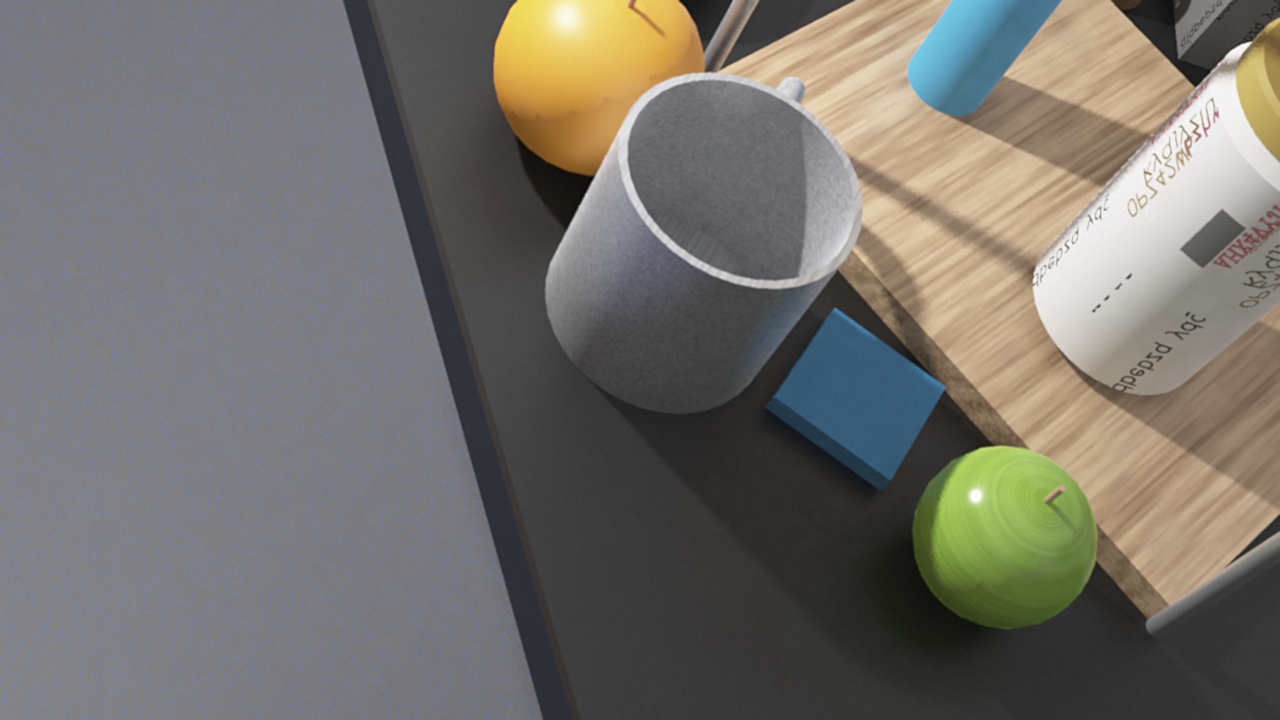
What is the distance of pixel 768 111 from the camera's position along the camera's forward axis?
0.614 meters

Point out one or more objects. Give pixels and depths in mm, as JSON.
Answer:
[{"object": "tile", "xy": [856, 399], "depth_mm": 652}]

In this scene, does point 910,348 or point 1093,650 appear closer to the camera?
point 1093,650

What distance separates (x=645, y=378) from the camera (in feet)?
2.012

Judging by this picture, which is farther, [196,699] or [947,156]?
[196,699]

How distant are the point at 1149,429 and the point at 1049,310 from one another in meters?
0.062

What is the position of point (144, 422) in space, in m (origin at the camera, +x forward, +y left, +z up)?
(1.425, 0.407, -0.051)

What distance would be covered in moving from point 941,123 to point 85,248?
3.166ft

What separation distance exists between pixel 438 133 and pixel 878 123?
18.6 centimetres

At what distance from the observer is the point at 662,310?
581 mm

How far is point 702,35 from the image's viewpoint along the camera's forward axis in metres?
0.734

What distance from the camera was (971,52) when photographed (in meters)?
0.707

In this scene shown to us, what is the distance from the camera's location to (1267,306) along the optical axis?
0.636m

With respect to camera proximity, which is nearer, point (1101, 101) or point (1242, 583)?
point (1242, 583)

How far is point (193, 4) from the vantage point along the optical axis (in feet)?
5.431

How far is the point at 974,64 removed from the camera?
0.711 m

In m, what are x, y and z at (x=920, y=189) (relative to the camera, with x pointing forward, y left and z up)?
(0.710, -0.115, 0.070)
